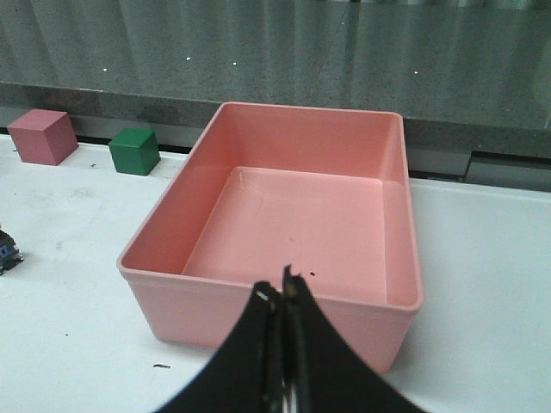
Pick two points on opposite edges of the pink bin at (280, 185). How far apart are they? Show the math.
Real size: about 23.5 cm
Edge pixels: (154, 208), (416, 247)
Apparent size = sqrt((416 - 154)^2 + (247 - 208)^2) = 265 px
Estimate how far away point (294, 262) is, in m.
0.471
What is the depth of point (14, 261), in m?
0.482
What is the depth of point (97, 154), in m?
0.655
